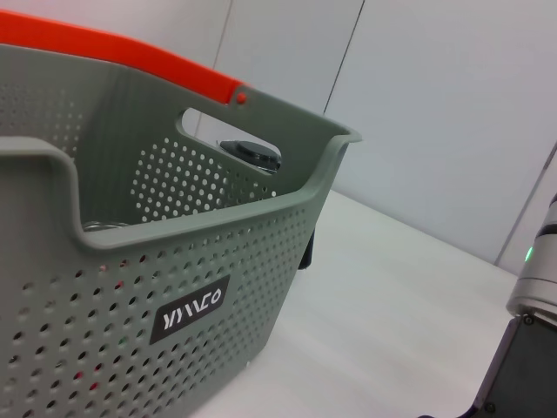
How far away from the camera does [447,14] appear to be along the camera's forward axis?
0.84 m

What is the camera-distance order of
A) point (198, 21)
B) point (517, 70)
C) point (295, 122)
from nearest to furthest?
point (295, 122) < point (198, 21) < point (517, 70)

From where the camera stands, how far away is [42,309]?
0.19 m

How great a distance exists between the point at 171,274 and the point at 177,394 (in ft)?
0.31

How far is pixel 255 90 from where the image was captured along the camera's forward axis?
17.42 inches

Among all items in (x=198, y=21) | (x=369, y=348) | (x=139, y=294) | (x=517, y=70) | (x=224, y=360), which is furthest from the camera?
(x=517, y=70)

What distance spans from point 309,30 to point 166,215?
1.865 ft

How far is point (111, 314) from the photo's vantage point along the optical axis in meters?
0.22

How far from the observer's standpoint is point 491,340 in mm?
592

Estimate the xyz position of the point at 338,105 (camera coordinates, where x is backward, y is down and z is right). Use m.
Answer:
(-0.957, -0.192, 0.118)

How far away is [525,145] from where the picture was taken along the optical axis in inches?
32.46

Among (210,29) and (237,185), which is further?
(210,29)

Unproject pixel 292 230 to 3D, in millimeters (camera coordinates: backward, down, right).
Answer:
(-345, 12, 13)

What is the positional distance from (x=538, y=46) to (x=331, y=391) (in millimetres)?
642

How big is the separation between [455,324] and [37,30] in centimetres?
50.6

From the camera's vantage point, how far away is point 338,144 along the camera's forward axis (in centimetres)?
33.5

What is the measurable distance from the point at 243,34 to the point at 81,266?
2.401 feet

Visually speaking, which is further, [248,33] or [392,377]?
[248,33]

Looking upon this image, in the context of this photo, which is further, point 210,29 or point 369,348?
point 210,29

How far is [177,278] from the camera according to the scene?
246 mm

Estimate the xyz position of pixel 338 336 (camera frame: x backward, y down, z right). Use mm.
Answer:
(-493, 115, 61)

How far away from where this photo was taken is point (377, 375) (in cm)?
45.3

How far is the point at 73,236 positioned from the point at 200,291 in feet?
0.33
